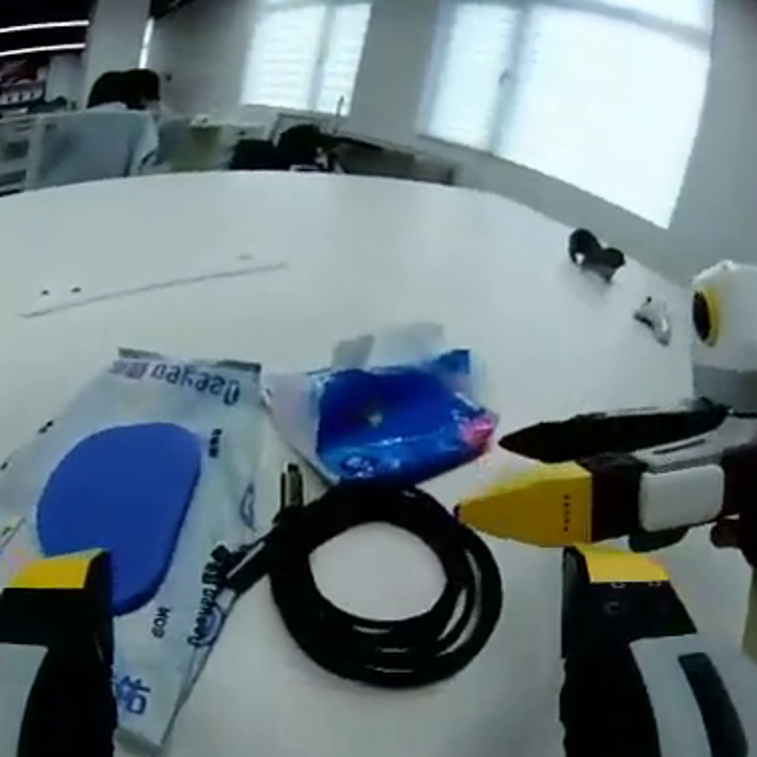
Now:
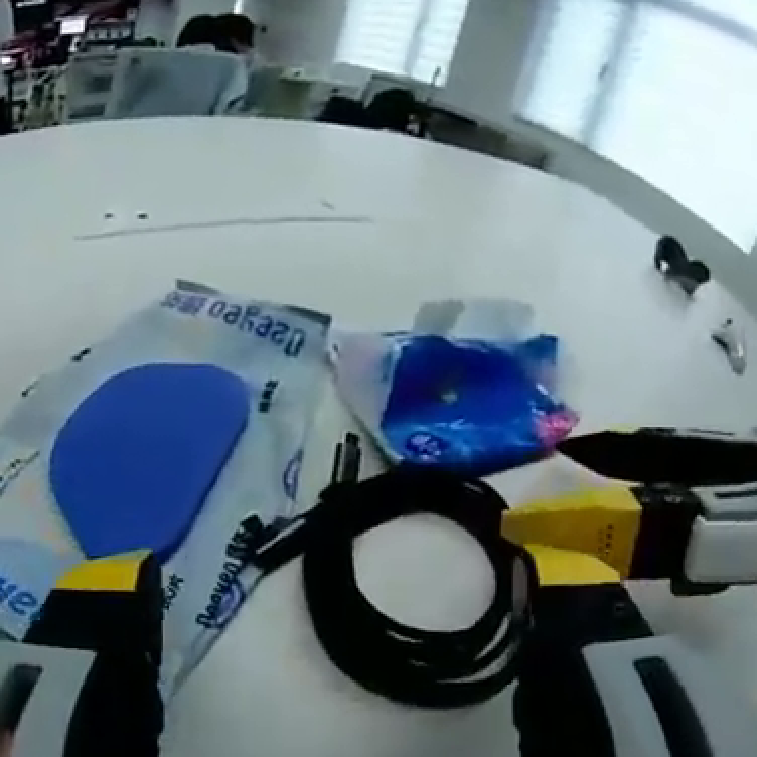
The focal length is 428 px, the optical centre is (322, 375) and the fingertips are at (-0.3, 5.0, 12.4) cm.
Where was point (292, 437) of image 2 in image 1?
[242, 475]
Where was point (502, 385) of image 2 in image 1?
[422, 401]
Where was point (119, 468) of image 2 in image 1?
[98, 522]
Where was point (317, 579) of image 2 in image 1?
[285, 592]
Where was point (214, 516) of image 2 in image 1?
[187, 552]
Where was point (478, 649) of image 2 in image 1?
[439, 629]
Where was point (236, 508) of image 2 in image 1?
[205, 542]
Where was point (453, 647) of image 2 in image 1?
[417, 630]
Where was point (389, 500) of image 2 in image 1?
[336, 515]
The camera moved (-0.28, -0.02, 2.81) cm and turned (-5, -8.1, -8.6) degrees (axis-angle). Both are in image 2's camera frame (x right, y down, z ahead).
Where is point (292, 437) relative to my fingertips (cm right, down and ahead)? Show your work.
In image 1: (242, 475)
Lens distortion: too large to triangulate
Estimated depth: about 19.6 cm
Right of the camera = (x - centre x) * depth / focal length = (292 - 322) * 19.6 / 428 = -1.4 cm
Down from the camera = (y - centre y) * depth / focal length = (437 - 375) * 19.6 / 428 = 2.8 cm
From the fingertips = (right, down, depth) - fingertips = (-1.4, 2.8, 19.6) - (-0.3, 5.0, 12.4) = (-1.1, -2.2, 7.2) cm
Would the fingertips close on that exact spot? no
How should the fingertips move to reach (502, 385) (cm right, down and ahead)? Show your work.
In image 1: (422, 401)
Lens distortion: too large to triangulate
Estimated depth: about 23.5 cm
Right of the camera: about 10.5 cm
Down from the camera: about 0.6 cm
From the fingertips = (right, down, depth) - fingertips = (10.5, 0.6, 23.5) - (-0.3, 5.0, 12.4) = (10.8, -4.4, 11.1) cm
Would the fingertips close on that exact spot? no
